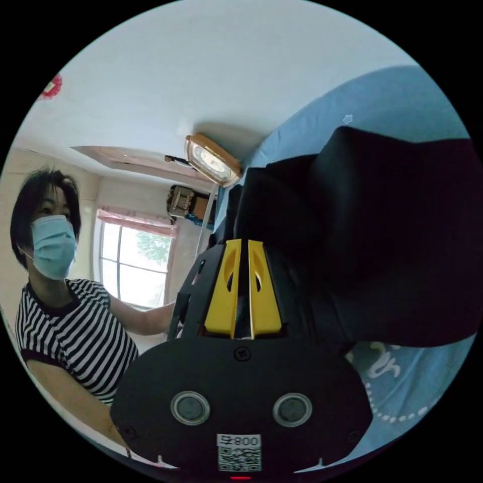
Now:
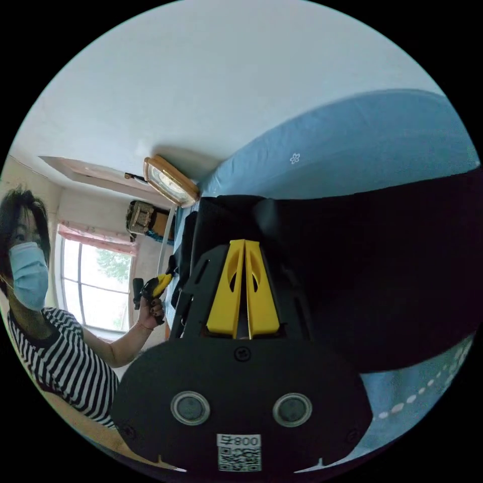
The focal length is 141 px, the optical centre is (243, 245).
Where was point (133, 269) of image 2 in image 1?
[172, 251]
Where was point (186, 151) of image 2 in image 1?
[229, 126]
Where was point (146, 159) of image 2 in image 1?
[187, 137]
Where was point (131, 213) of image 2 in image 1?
[171, 197]
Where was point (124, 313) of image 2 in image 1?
[160, 293]
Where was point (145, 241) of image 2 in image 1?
[185, 224]
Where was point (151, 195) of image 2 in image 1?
[191, 179]
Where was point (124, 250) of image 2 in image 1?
[164, 232]
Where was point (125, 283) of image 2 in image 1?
[163, 265]
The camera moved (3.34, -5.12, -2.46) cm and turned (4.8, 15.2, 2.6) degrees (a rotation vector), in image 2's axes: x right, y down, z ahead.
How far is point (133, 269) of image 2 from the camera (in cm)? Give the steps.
Same point in image 1: (172, 251)
Lens distortion: too large to triangulate
Estimated depth ≈ 224.0 cm
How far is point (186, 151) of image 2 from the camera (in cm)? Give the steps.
Same point in image 1: (229, 126)
Lens distortion: too large to triangulate
Estimated depth ≈ 49.1 cm
